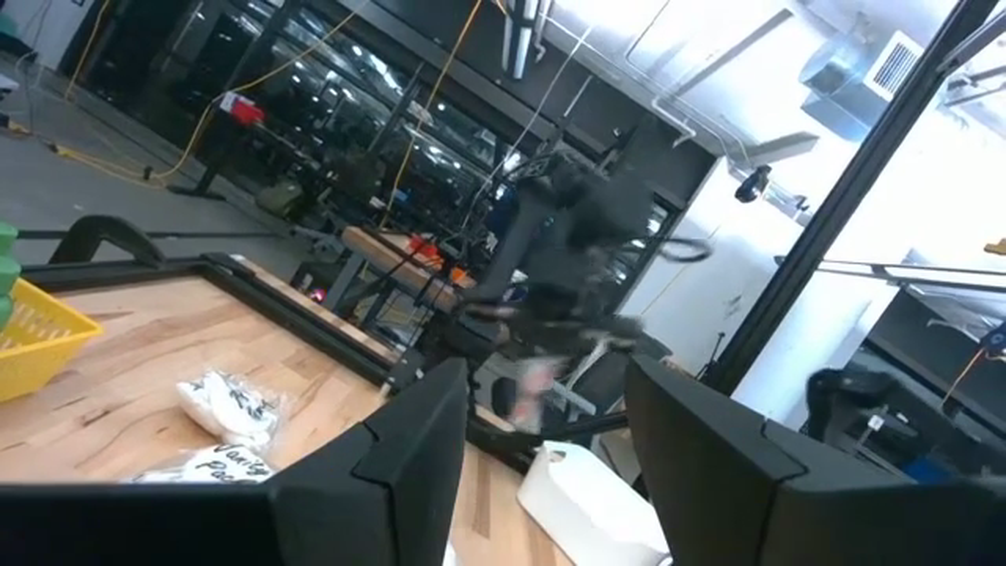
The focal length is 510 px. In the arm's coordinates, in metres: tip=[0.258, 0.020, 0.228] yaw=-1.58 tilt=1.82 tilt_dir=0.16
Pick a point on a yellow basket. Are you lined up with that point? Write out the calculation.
Yellow basket: pixel (36, 362)
Where the gripper would land if lowered straight down: below the picture
Error right in the picture ≈ -0.244 m
Error up in the picture ≈ 0.219 m
Picture right, in the arm's axes = (cos(yaw), sin(yaw)) = (cos(-1.58), sin(-1.58)) = (-0.009, -1.000)
Picture up, in the arm's axes = (-sin(yaw), cos(yaw)) = (1.000, -0.009)
Move = error right × picture right + error up × picture up = -0.244 × (-0.009, -1.000) + 0.219 × (1.000, -0.009) = (0.221, 0.242) m
Goal = tip + move = (0.258, 0.020) + (0.221, 0.242) = (0.479, 0.262) m
Distance to move = √(0.221² + 0.242²) = 0.328 m
Lined up (within 0.02 m)? 0.328 ≥ 0.02, so no
